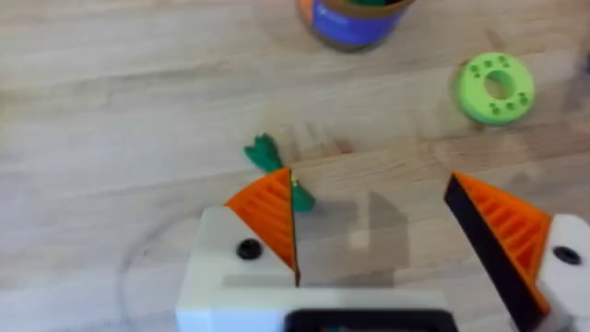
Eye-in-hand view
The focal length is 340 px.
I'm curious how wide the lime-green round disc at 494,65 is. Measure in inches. 3.6 inches
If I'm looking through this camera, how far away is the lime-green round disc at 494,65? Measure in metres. 0.406 metres
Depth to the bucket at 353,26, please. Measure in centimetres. 35.3 centimetres
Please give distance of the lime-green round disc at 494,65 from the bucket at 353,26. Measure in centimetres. 18.9 centimetres
